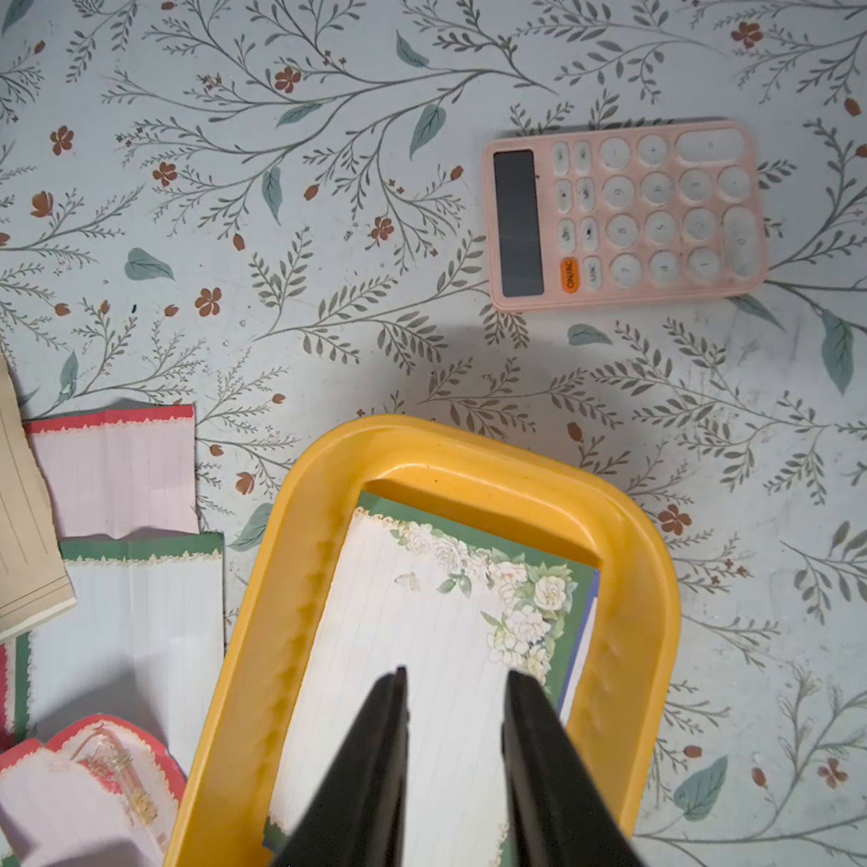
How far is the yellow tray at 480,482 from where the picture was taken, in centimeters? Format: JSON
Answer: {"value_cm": 24.9}
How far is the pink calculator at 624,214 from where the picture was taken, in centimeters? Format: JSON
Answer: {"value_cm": 25.0}
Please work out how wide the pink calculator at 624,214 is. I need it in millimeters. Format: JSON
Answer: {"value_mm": 85}
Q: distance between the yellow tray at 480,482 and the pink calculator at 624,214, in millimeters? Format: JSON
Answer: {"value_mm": 148}
